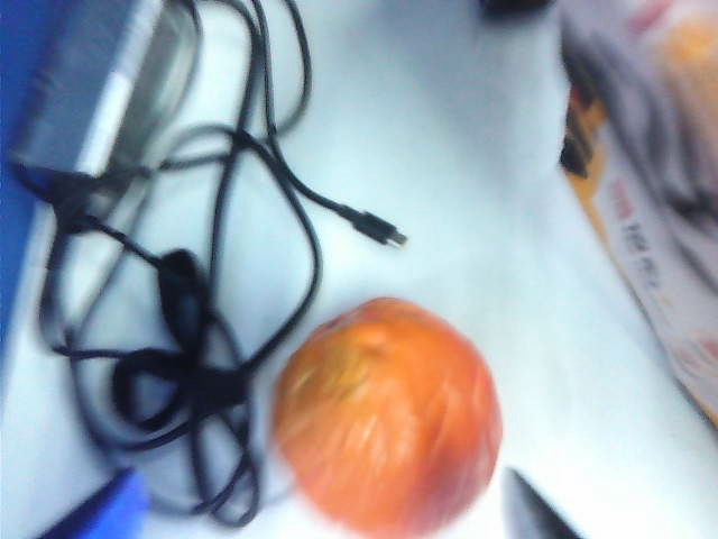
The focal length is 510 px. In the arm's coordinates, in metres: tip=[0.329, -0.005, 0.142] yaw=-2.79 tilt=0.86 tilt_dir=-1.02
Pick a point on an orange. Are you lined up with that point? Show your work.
Orange: at (387, 418)
Going straight down, the gripper lands at: (371, 466)
Offset right in the image ≈ 0.006 m
Offset up in the image ≈ 0.013 m
Image right, in the arm's axes = (cos(yaw), sin(yaw)) = (cos(-2.79), sin(-2.79)) = (-0.939, -0.344)
Image up, in the arm's axes = (-sin(yaw), cos(yaw)) = (0.344, -0.939)
Move = offset right × image right + offset up × image up = 0.006 × (-0.939, -0.344) + 0.013 × (0.344, -0.939) = (-0.001, -0.014) m
Target = tip + move = (0.329, -0.005) + (-0.001, -0.014) = (0.328, -0.019) m
Distance to move = √((-0.001)² + (-0.014)²) = 0.014 m
Lined up (within 0.02 m)? 0.014 < 0.02, so yes
